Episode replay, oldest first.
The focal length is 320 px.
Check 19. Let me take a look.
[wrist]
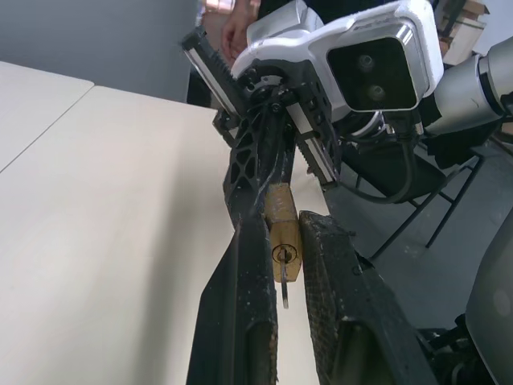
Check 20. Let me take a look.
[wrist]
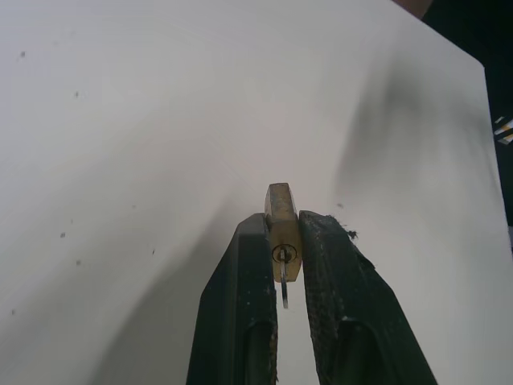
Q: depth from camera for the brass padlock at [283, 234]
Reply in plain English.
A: Measured from the camera, the brass padlock at [283, 234] is 9.5 cm away.
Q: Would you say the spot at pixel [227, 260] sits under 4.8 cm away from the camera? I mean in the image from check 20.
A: Nope.
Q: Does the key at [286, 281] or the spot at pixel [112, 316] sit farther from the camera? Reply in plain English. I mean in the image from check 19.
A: Out of the key at [286, 281] and the spot at pixel [112, 316], the one further from the camera is the spot at pixel [112, 316].
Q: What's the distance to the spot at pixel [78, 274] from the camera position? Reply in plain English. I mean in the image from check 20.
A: The z-distance from the camera to the spot at pixel [78, 274] is 11.5 cm.
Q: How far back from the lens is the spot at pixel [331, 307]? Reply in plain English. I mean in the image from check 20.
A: The distance from the camera to the spot at pixel [331, 307] is 6.3 cm.
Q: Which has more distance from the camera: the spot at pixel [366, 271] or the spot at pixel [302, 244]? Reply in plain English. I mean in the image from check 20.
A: Depth comparison of the spot at pixel [302, 244] and the spot at pixel [366, 271]: the farther is the spot at pixel [302, 244].
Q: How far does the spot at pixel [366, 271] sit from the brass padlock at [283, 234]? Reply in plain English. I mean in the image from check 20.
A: The distance of the brass padlock at [283, 234] from the spot at pixel [366, 271] is about 3.1 cm.
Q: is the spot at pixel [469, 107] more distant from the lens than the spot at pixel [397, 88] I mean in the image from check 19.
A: Yep.
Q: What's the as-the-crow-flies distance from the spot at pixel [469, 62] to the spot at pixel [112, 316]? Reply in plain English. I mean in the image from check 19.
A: The estimated distance from the spot at pixel [112, 316] to the spot at pixel [469, 62] is 35.7 cm.
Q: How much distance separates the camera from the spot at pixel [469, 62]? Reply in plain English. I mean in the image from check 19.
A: The spot at pixel [469, 62] has a depth from the camera of 26.9 cm.
